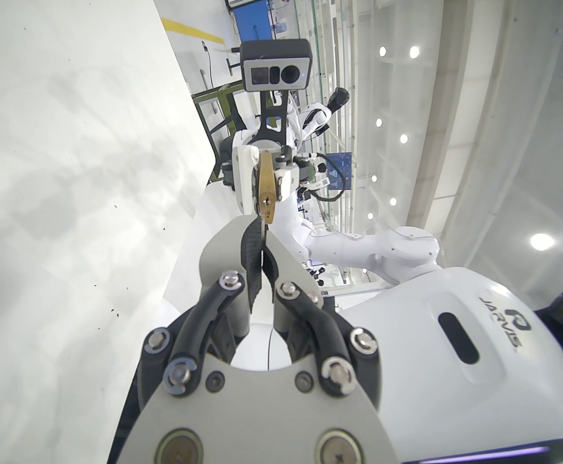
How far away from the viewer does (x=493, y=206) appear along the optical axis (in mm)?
3222

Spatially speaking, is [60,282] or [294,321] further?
[60,282]

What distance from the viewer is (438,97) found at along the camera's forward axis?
11.259 ft

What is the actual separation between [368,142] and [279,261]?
605.5 centimetres

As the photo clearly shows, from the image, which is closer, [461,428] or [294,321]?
[294,321]

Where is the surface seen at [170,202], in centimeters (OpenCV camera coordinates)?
(-17.5, -5.9, 38.1)

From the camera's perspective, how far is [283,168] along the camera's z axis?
0.186m

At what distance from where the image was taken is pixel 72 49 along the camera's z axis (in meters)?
0.217

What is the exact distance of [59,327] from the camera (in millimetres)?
173

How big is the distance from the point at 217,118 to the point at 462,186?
177.42 inches

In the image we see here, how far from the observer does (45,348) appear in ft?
0.519

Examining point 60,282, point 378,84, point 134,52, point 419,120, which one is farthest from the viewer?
point 378,84

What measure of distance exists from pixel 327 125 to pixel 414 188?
356.9 cm

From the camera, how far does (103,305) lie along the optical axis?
221mm

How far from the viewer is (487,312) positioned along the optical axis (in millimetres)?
252

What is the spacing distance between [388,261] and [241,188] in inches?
17.99

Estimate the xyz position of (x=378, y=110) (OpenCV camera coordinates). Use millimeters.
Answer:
(2565, -2814, 4646)
